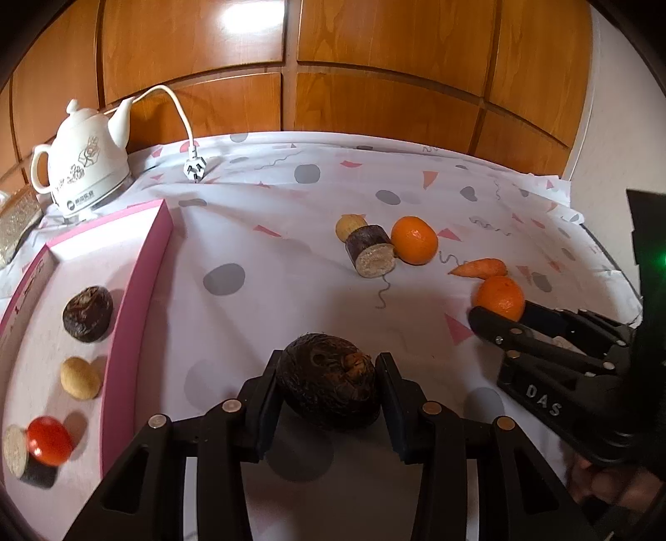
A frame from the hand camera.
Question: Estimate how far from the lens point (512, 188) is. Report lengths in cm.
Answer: Approx. 31.7 cm

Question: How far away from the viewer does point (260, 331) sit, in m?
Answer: Approx. 0.138 m

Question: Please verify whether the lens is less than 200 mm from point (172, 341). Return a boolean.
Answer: True

